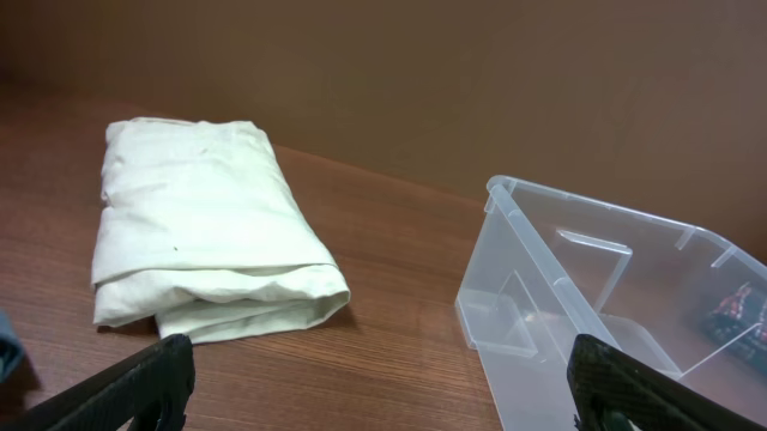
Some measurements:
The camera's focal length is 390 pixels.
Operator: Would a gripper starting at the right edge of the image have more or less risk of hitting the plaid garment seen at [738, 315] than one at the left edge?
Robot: More
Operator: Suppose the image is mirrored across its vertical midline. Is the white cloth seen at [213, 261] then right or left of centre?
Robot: Right
